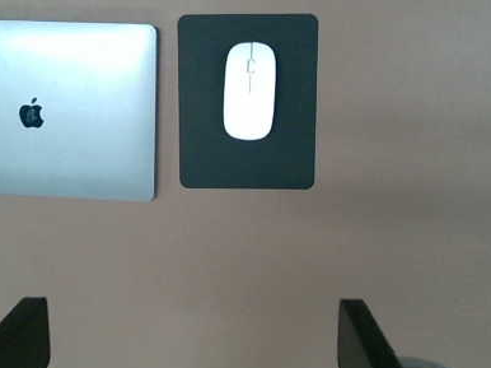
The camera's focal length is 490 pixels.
### Can you tell me whether the mouse @ (x=249, y=88) or the laptop @ (x=26, y=107) is smaller in real life?
A. the mouse B. the laptop
A

### In this image, would the mouse @ (x=249, y=88) be right or left of the laptop @ (x=26, y=107)?
A. right B. left
A

